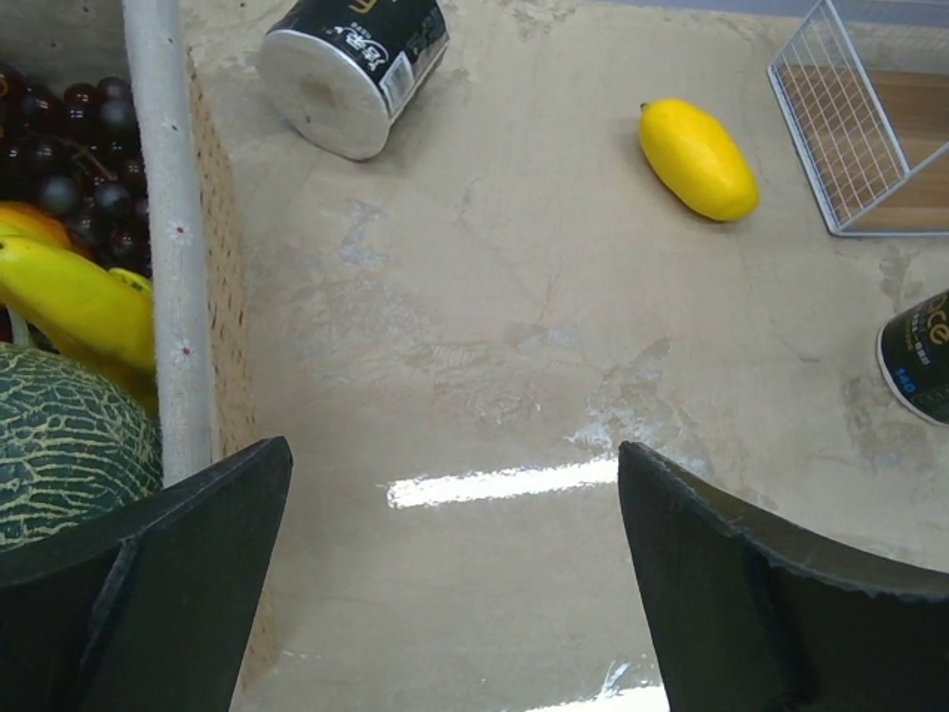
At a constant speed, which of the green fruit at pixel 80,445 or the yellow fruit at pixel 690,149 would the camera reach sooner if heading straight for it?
the green fruit
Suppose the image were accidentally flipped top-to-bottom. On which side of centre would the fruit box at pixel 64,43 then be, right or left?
left
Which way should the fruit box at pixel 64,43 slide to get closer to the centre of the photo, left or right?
right
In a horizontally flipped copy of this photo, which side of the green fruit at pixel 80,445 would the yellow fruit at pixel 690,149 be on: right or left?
left
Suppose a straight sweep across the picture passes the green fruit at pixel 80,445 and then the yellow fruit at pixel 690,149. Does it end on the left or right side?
right
